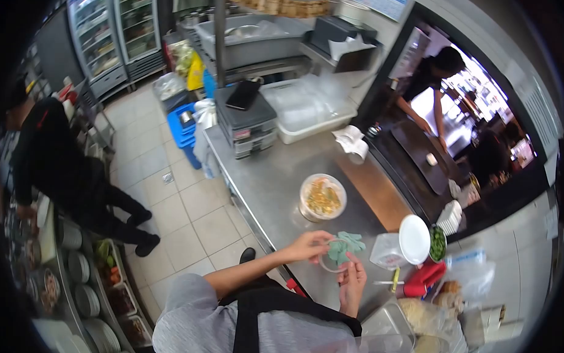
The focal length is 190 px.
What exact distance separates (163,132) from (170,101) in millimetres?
503

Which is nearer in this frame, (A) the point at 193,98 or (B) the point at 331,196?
(B) the point at 331,196

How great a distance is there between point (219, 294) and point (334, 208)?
0.40 meters

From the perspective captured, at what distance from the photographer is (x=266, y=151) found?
28.67 inches

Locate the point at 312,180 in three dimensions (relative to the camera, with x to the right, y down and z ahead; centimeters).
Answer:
(9.5, 1.3, 58.8)

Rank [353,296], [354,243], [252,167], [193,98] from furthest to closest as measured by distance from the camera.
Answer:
[193,98]
[252,167]
[354,243]
[353,296]

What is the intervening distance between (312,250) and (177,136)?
3.901 feet

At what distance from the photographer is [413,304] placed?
415mm

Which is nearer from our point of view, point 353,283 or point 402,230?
point 353,283

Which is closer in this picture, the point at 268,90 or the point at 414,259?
the point at 414,259

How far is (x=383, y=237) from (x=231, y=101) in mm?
704

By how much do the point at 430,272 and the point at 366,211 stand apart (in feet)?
1.30

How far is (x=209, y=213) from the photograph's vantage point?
1383 millimetres

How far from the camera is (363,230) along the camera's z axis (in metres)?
0.62

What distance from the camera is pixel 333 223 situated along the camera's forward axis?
636 mm

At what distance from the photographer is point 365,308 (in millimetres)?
477

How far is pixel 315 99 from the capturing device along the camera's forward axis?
695mm

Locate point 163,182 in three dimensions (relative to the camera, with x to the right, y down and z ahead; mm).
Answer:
(-1047, 44, 1426)

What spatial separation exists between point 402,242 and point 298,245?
317 millimetres

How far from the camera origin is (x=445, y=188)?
714 millimetres

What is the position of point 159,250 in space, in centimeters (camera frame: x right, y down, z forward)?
(-93.2, 54.9, 112.1)

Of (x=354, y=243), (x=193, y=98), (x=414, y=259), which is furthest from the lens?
(x=193, y=98)

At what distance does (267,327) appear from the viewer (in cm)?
16.9
